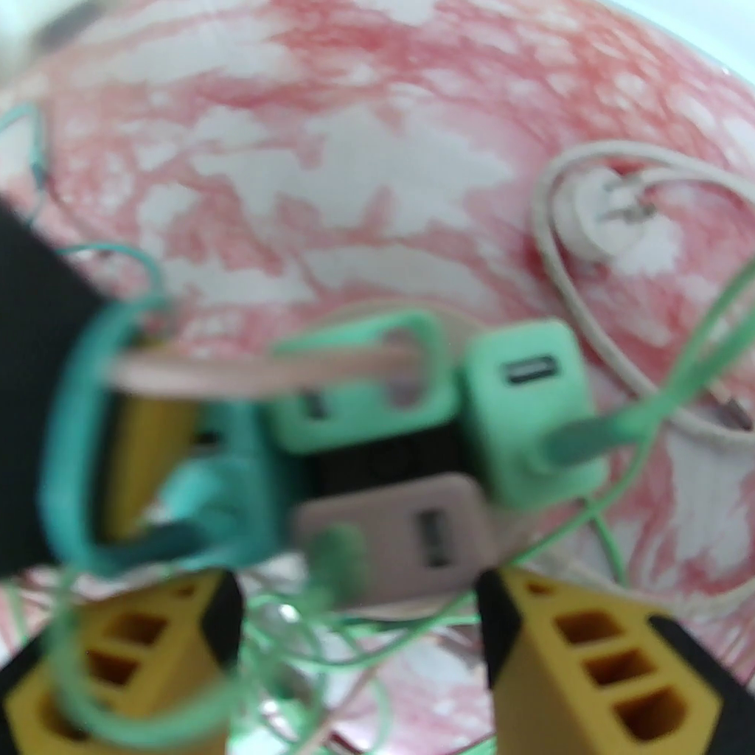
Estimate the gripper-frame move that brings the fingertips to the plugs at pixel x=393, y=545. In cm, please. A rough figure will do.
right: 0, up: 1, forward: 1
